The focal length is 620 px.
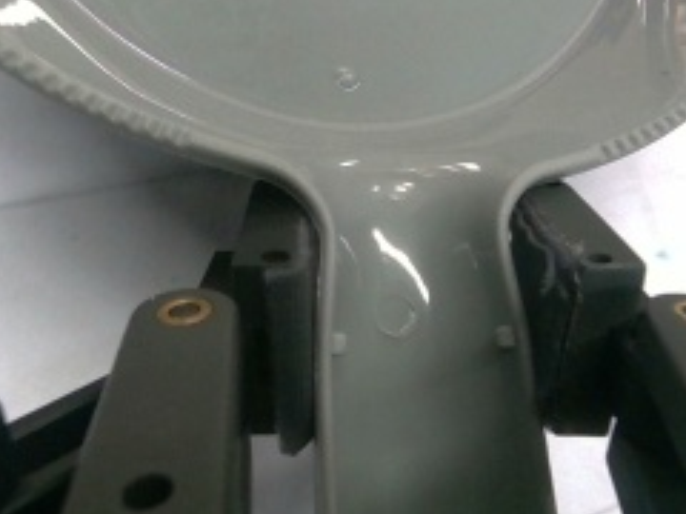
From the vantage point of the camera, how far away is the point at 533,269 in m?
0.09

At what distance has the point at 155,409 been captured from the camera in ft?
0.21

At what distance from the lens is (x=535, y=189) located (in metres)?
0.10

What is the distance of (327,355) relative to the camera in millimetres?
90

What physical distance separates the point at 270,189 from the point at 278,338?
0.098 feet

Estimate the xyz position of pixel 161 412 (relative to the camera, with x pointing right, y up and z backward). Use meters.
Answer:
(-0.018, -0.016, -0.063)

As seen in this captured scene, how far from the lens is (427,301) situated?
0.10m

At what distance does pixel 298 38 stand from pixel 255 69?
0.040 feet

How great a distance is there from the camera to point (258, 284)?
0.273 feet

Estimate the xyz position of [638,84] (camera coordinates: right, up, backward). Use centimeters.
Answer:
(6.0, 3.5, -12.3)

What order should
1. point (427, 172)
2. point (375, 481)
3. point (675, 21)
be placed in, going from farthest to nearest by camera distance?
point (675, 21) > point (427, 172) > point (375, 481)

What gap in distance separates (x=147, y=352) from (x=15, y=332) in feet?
0.19

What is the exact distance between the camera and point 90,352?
4.57 inches

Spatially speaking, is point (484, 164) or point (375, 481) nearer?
point (375, 481)

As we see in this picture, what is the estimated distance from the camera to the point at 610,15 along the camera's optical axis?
0.470 ft

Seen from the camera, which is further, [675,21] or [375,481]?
[675,21]

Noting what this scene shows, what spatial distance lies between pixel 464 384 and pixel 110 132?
0.288ft
